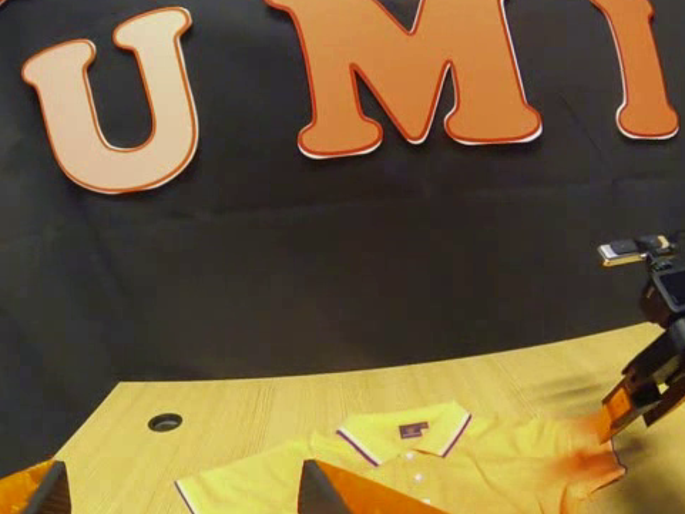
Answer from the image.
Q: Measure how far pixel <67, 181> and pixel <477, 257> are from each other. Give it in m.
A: 0.700 meters
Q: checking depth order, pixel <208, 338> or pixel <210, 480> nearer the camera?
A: Pixel <210, 480>
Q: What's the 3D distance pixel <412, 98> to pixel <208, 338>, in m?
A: 0.547 meters
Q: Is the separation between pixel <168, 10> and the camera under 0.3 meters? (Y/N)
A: N
